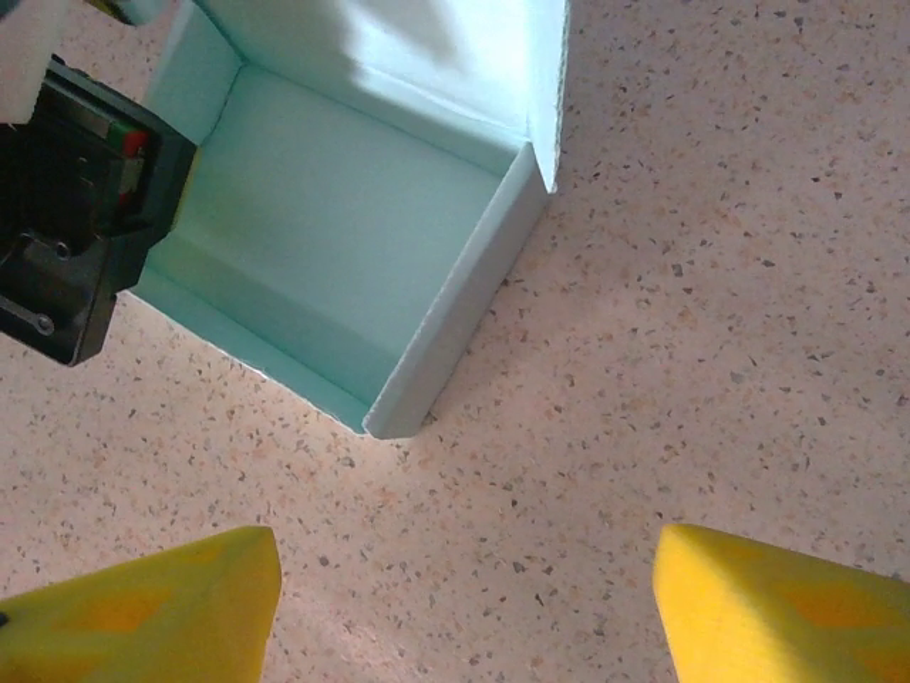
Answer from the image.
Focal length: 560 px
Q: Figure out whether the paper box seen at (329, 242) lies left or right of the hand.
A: left
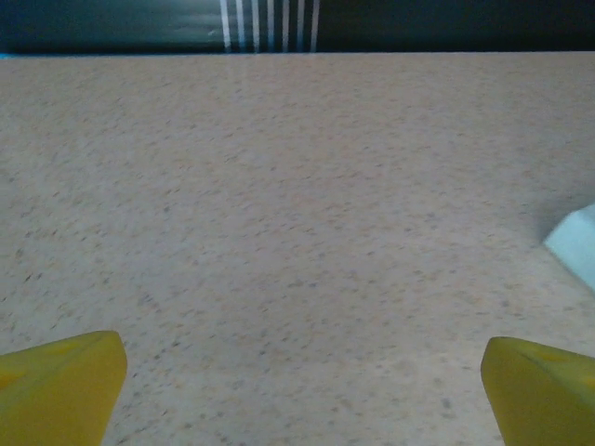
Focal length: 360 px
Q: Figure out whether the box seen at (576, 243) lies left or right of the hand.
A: right
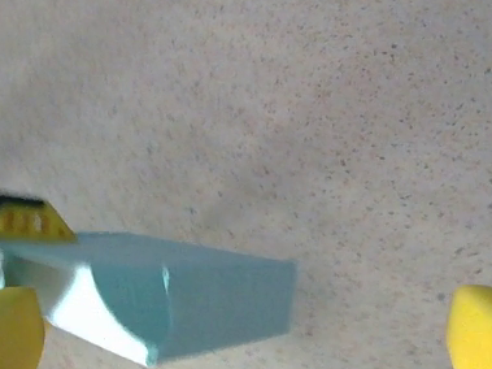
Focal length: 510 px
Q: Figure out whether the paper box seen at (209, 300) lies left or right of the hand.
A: left
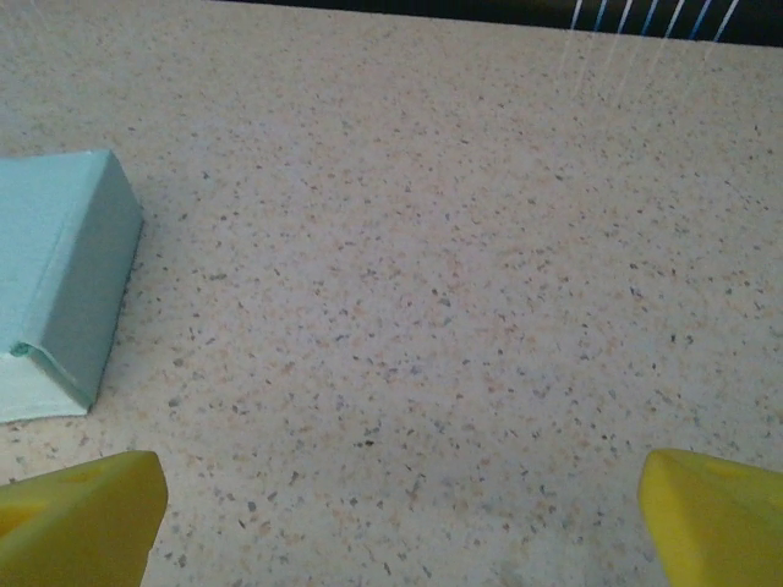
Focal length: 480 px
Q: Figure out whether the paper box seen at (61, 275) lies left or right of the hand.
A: left
